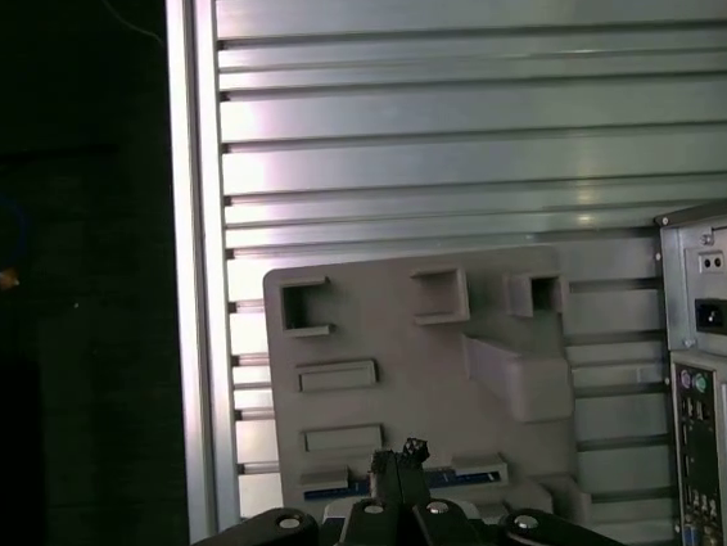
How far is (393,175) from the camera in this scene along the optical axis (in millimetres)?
383

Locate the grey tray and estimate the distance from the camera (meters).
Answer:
(392,333), 0.372 meters

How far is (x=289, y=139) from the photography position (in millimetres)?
384

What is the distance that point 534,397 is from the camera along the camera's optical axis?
0.234 m

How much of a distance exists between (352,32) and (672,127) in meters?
0.256

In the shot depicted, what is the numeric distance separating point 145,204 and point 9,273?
0.365 meters

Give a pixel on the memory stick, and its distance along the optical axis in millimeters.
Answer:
(470, 474), 349 millimeters

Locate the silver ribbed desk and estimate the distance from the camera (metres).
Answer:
[470, 126], 0.385 metres

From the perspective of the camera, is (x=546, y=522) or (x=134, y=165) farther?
(x=134, y=165)

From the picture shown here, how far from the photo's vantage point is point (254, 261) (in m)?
0.380

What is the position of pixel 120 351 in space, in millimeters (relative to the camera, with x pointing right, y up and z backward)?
(-573, -184, -1193)

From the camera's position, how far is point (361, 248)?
38.1cm

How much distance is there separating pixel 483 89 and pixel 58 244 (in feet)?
3.808

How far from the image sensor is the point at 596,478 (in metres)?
0.378

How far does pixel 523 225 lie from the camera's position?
1.259ft

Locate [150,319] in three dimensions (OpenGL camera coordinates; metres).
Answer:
(-0.500, -0.109, -1.194)

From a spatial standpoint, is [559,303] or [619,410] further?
[619,410]

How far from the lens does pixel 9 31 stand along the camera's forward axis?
4.061ft

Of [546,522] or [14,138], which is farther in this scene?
[14,138]

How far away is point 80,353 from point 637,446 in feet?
3.928
